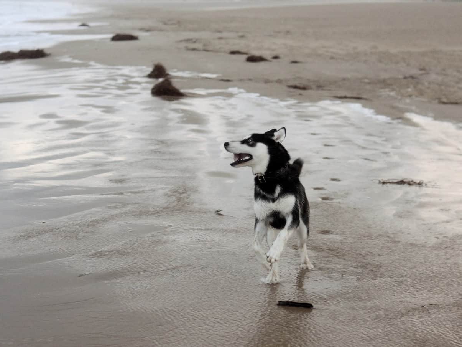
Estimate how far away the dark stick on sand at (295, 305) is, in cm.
385.0
